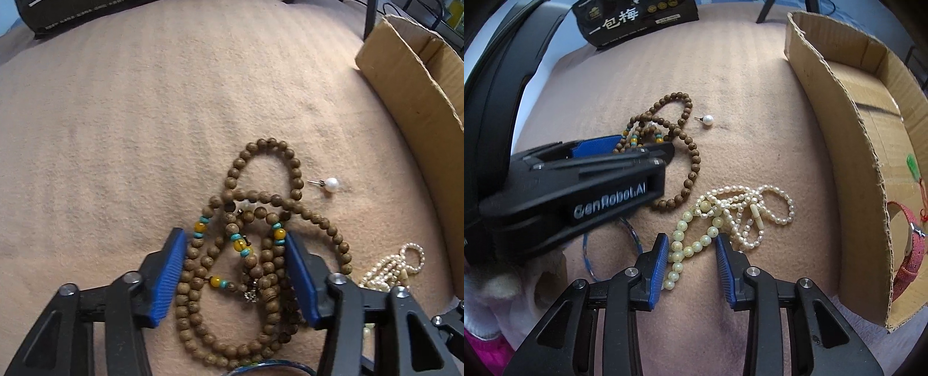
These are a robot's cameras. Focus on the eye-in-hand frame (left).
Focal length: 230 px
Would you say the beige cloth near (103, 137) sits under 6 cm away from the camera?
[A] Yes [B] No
B
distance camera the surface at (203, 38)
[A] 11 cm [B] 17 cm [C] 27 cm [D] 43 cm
B
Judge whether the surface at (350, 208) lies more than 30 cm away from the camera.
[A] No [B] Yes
A
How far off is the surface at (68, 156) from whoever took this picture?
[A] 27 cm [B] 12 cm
B
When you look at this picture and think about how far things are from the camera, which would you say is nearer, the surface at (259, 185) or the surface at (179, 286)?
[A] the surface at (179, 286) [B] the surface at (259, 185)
A
